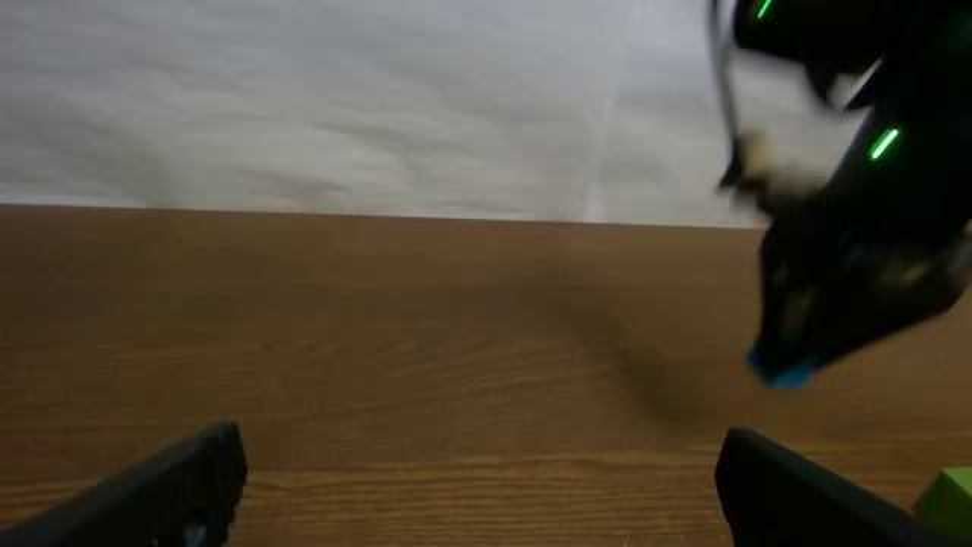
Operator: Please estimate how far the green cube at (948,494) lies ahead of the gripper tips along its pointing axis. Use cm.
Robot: ~14.6 centimetres
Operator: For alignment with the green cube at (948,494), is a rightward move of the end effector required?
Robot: yes
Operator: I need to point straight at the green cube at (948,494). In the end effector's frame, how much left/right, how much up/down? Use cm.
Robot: right by 26.9 centimetres; down by 16.9 centimetres
